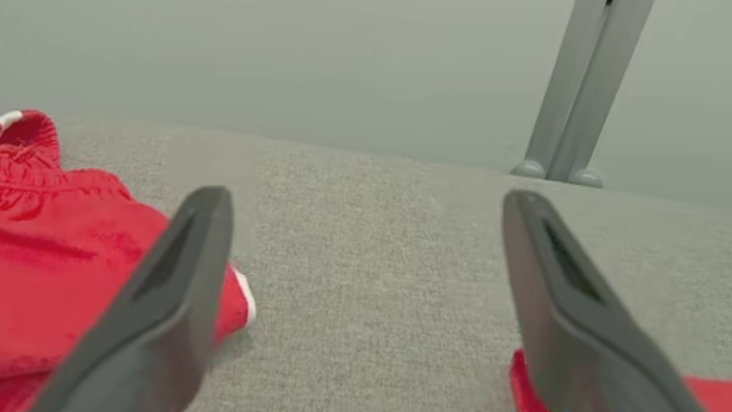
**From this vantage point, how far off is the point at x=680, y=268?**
~38.2 centimeters

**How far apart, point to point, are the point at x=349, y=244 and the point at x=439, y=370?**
~8.8 centimeters

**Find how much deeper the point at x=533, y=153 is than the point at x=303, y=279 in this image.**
~46.2 centimeters

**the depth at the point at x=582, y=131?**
~76.2 centimeters

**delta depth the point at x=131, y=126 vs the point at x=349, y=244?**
~8.3 centimeters

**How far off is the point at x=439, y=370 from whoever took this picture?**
~28.0 centimeters

